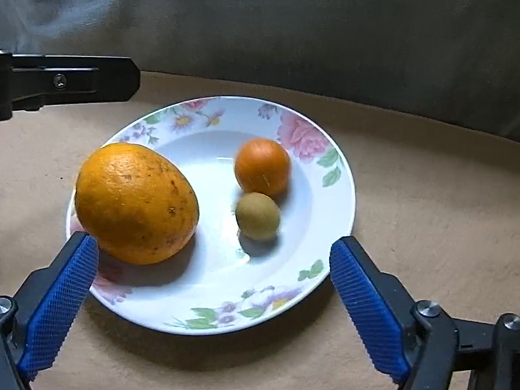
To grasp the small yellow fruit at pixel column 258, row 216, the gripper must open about 1.0in.
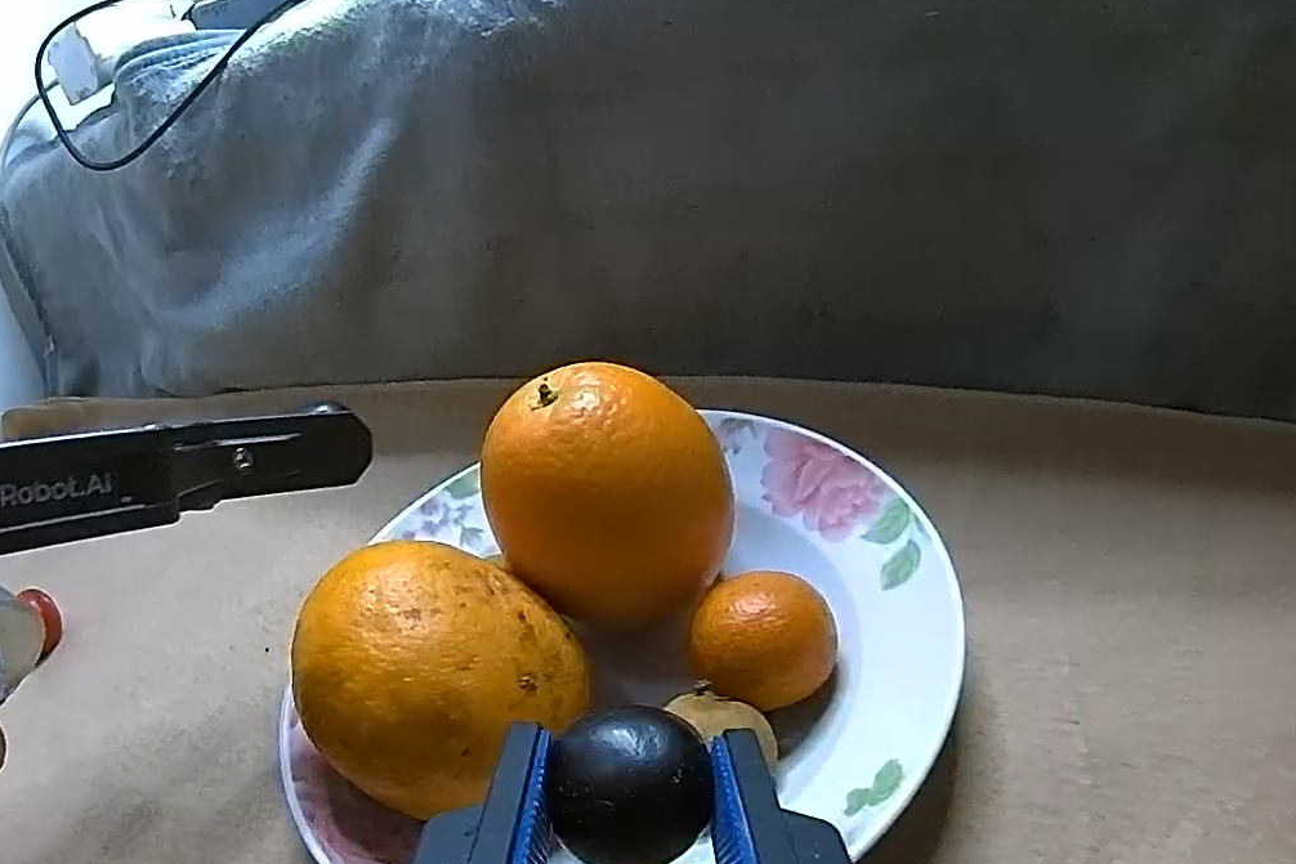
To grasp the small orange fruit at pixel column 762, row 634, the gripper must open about 1.4in.
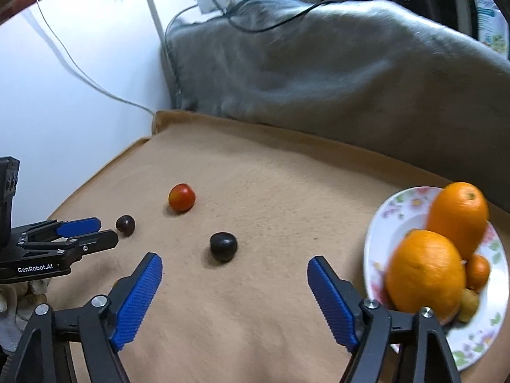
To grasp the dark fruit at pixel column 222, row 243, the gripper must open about 1.0in.
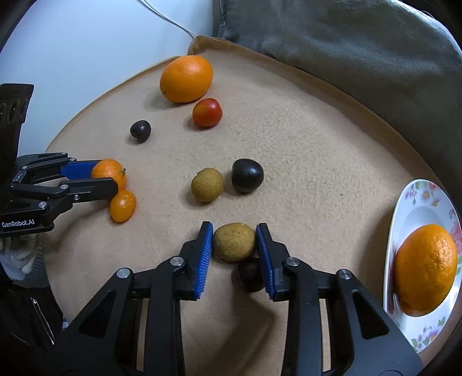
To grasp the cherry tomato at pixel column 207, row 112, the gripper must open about 1.3in.
